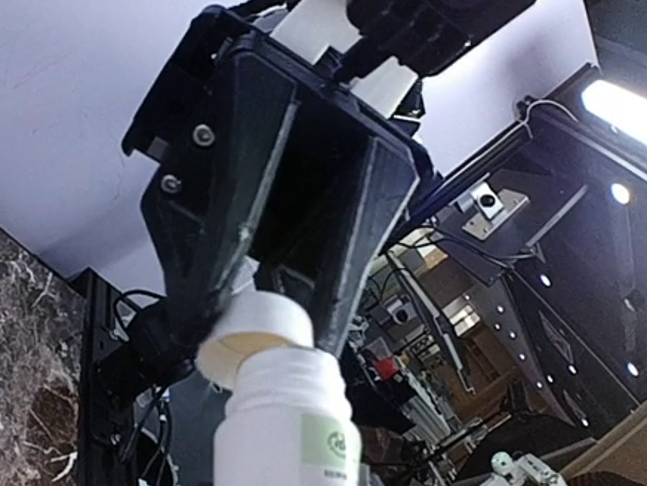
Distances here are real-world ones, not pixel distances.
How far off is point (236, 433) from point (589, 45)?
955 mm

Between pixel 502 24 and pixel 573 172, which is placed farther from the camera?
pixel 573 172

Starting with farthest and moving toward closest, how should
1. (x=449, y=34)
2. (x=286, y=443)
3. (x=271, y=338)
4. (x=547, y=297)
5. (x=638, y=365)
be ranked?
1. (x=547, y=297)
2. (x=638, y=365)
3. (x=449, y=34)
4. (x=271, y=338)
5. (x=286, y=443)

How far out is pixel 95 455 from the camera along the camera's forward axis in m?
0.473

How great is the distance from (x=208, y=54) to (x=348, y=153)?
0.185ft

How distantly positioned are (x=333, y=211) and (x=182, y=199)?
0.162 feet

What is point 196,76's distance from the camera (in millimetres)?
158

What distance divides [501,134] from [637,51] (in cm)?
236.0

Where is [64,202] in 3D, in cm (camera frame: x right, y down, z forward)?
(-36.7, -5.7, 65.5)

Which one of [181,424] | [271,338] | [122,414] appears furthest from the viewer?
[181,424]

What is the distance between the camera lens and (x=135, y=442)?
0.539 meters

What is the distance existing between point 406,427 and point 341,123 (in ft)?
12.777

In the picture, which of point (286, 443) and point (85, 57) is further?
point (85, 57)

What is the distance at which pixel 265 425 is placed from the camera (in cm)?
8.4

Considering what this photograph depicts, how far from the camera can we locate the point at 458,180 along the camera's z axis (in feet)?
2.766

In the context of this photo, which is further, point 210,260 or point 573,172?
point 573,172

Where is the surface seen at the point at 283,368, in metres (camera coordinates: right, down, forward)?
(-0.008, 0.024, 0.096)

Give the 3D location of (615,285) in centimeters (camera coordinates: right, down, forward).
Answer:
(271.5, 40.1, 419.5)

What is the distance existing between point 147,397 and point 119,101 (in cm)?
39.4

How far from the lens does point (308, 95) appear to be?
149 mm

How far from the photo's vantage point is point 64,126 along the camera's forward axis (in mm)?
600

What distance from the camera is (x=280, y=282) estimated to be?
0.542 ft

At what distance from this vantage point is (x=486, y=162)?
84.4 cm
